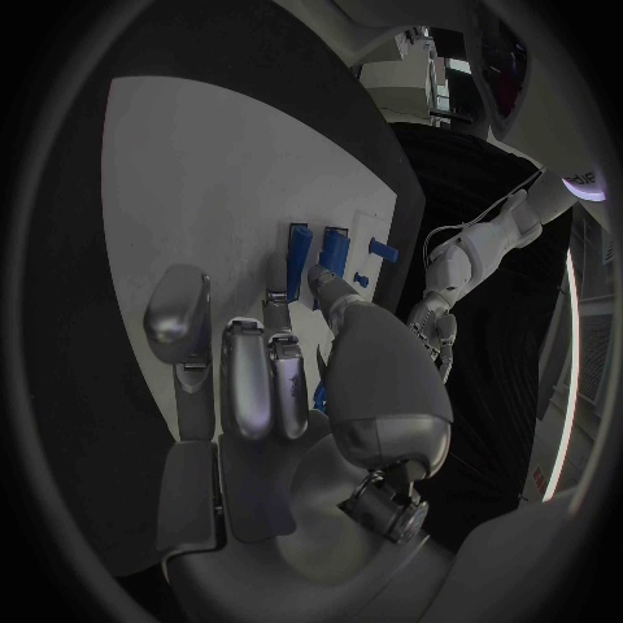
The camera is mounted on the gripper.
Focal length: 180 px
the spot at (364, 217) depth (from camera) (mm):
212
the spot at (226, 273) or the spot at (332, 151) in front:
spot at (226, 273)
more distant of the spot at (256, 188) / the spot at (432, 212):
spot at (432, 212)
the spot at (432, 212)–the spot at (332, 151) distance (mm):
1306
